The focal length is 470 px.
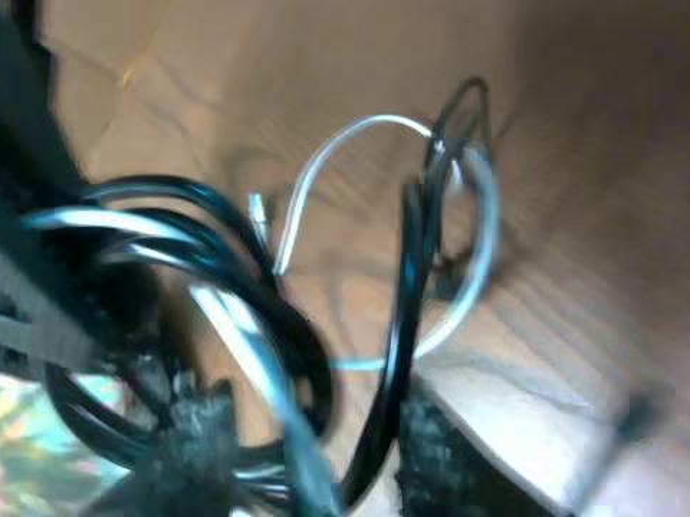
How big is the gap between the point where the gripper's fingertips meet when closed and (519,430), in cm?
15.2

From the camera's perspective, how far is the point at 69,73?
2.480ft

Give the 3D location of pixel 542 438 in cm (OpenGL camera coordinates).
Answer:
(8.4, -7.7, -20.6)

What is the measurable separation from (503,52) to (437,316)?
6.16 inches

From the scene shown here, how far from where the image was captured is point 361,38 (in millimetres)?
371

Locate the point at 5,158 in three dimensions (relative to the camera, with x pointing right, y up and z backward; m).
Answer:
(-0.069, 0.020, -0.088)

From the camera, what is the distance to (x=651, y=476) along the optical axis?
0.588ft

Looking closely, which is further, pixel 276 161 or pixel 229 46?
pixel 229 46

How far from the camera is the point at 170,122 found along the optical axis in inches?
23.97

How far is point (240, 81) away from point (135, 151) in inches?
10.70

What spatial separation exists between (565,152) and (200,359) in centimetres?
32.0

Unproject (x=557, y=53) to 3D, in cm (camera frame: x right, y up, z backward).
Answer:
(11.0, 10.7, -25.2)

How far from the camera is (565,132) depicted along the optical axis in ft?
0.779

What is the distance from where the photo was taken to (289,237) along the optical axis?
0.364 meters

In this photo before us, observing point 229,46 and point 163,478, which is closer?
point 163,478

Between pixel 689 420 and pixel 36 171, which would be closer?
pixel 36 171

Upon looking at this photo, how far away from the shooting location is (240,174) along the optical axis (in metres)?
0.443

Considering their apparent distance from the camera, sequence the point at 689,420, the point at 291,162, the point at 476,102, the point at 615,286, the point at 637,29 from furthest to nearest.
1. the point at 291,162
2. the point at 476,102
3. the point at 637,29
4. the point at 615,286
5. the point at 689,420

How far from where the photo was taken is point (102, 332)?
0.091 meters

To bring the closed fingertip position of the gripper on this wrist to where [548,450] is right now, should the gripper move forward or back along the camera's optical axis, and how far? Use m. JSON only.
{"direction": "forward", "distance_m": 0.109}

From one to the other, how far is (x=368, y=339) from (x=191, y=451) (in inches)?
8.70

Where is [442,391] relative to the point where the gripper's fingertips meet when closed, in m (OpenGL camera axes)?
(0.058, -0.033, -0.148)

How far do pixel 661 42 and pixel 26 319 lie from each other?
0.266 m

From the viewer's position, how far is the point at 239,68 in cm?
51.0

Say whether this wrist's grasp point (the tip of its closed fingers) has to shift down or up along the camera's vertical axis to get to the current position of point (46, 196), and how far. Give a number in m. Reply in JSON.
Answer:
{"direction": "up", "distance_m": 0.047}

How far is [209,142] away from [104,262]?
1.473 feet

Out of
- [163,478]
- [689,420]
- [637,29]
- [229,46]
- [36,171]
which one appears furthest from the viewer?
[229,46]
